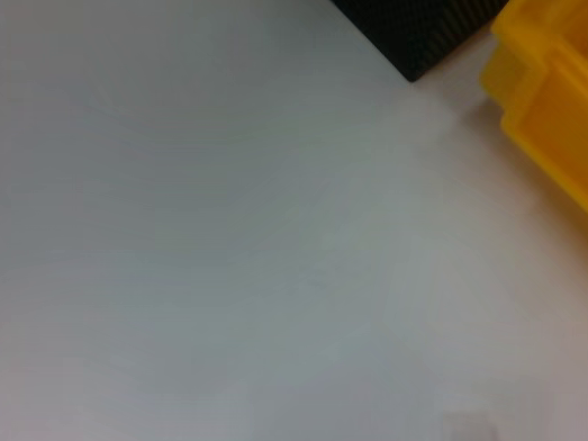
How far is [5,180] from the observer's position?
20.9 centimetres

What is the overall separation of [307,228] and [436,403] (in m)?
0.063

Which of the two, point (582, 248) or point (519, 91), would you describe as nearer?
point (519, 91)

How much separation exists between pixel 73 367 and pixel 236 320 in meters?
0.047

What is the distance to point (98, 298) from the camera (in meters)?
0.200

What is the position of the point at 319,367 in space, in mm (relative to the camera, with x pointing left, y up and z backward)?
(-7, -42, -196)

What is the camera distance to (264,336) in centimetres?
19.8

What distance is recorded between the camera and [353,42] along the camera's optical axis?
0.226 metres

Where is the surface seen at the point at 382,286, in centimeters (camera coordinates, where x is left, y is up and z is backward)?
(-2.7, -2.0, -20.4)

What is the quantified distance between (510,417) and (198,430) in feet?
0.291

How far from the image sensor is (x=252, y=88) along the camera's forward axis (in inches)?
8.67

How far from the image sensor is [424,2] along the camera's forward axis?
185 millimetres

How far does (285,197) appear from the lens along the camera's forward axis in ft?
0.690

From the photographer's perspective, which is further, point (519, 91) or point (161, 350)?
point (161, 350)

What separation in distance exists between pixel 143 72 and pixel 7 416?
11.0 centimetres

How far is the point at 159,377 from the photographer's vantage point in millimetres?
194

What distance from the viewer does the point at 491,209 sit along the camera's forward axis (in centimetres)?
21.1

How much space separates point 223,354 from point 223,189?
5.0 cm

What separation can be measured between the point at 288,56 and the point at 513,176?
8.2 cm

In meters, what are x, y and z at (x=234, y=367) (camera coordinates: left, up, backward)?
(0.017, -0.042, -0.195)

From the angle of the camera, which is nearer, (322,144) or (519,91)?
(519,91)
